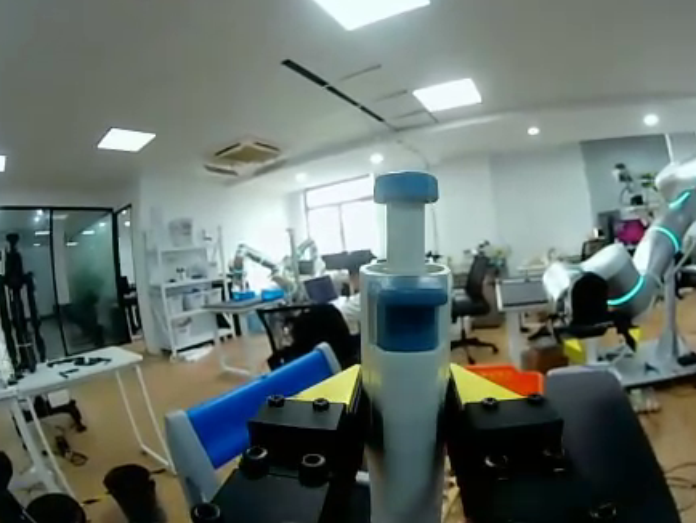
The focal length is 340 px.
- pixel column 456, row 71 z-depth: 8.5ft.
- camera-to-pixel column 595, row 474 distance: 1.2ft.
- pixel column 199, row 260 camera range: 16.0ft.
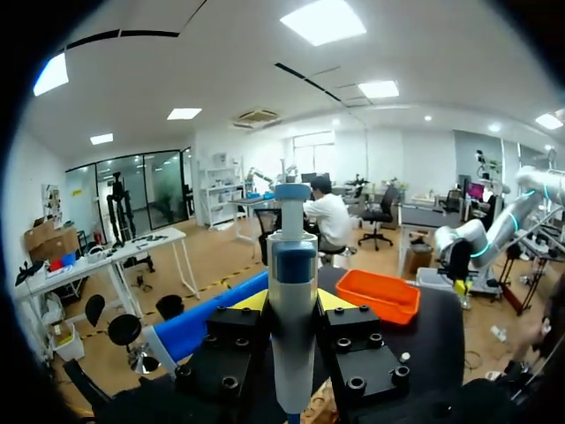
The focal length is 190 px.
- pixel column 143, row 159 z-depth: 12.8ft.
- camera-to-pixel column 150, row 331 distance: 0.6ft.
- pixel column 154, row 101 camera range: 6.2ft.
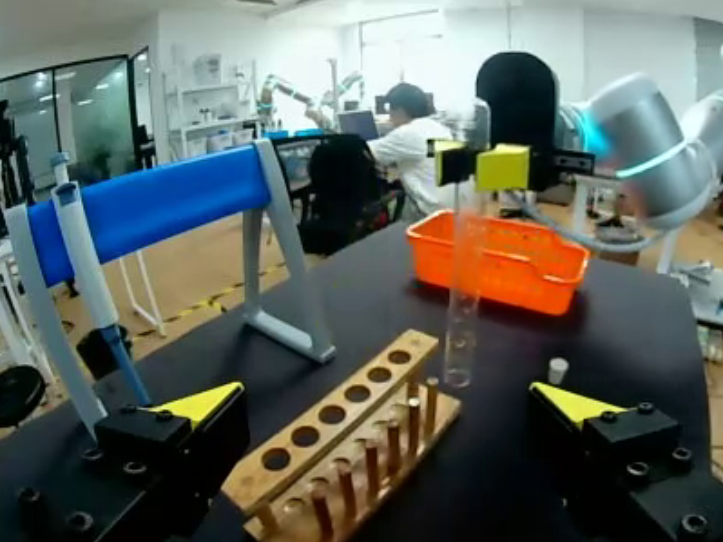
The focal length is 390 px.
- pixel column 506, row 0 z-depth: 12.9ft.
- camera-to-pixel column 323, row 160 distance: 5.1ft.
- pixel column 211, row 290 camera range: 7.8ft.
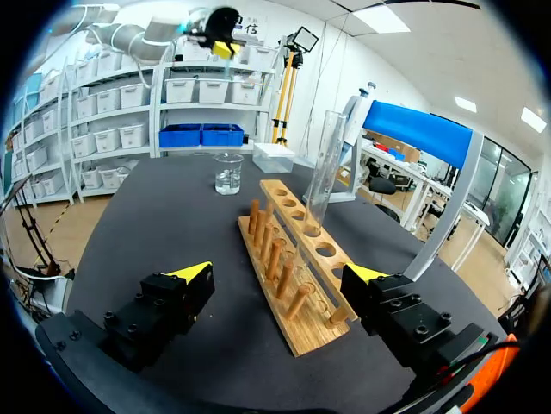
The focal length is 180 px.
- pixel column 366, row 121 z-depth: 1.0ft.
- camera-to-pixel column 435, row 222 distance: 7.3ft.
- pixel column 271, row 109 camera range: 5.5ft.
